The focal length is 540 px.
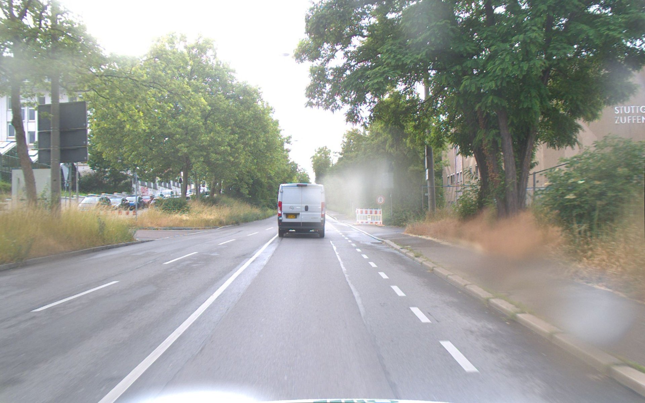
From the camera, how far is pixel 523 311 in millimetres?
7139

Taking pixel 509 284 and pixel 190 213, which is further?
pixel 190 213

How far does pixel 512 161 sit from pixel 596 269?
24.2ft

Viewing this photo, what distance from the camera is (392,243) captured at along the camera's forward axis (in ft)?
62.3

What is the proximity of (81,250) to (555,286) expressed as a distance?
13.8 meters

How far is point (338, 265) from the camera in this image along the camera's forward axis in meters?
12.9

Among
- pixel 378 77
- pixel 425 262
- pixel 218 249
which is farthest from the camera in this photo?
pixel 218 249

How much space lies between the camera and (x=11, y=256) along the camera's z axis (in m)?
13.4

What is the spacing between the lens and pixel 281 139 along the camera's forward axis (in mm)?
60987

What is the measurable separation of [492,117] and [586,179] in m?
7.09

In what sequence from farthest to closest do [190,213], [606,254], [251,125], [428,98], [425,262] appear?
1. [251,125]
2. [190,213]
3. [428,98]
4. [425,262]
5. [606,254]

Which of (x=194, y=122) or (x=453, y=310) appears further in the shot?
(x=194, y=122)

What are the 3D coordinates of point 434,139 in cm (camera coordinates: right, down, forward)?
(482, -253, 2450)

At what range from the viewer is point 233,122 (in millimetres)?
39256

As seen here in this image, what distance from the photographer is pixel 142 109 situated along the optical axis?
58.4 feet

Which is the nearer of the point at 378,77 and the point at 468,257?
the point at 468,257

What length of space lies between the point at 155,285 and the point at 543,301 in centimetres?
676

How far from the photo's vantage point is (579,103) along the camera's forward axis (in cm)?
1877

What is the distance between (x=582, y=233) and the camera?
32.2 ft

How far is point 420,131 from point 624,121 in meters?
21.1

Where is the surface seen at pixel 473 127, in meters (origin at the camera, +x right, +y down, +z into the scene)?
(4.71, -2.17, 17.50)

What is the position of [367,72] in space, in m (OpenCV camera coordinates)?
(1.31, -3.92, 17.74)

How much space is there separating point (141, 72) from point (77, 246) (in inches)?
223
